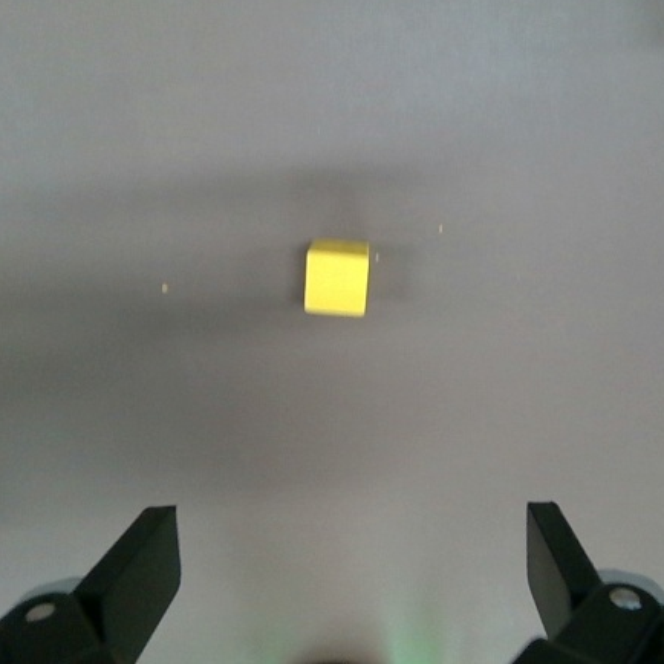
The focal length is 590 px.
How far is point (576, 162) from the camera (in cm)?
49.5
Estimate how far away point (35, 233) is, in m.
0.502
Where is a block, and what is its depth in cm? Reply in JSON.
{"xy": [335, 289], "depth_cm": 47.8}
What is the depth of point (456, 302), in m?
0.530
